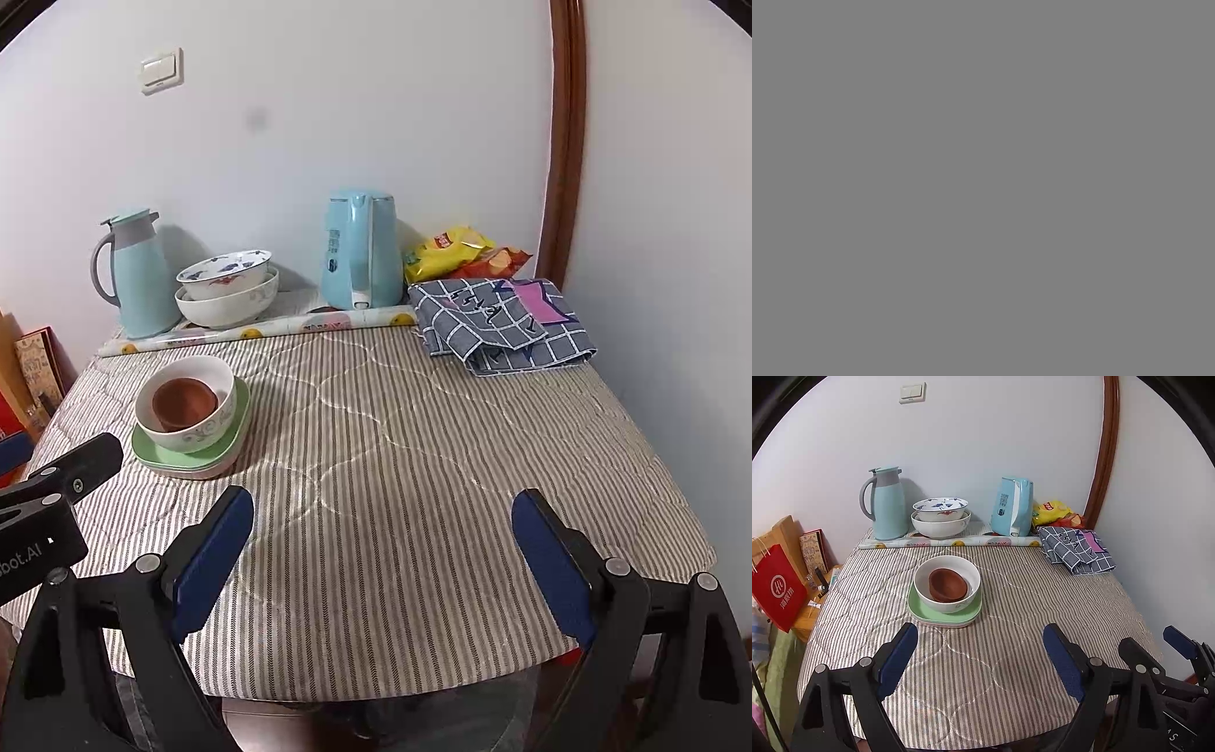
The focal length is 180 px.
What's the z-distance of the white bowl @ x=945, y=607 from the camera in centimetres? 29.0 cm
The spot at pixel x=968, y=725 — depth in centimetres? 19.5 cm
nearer the camera? the spot at pixel x=861, y=565 or the spot at pixel x=1097, y=514 the spot at pixel x=861, y=565
For this image, is the camera closer to the striped tablecloth @ x=1012, y=608 or not, when compared with the spot at pixel x=1017, y=497? Return a boolean. true
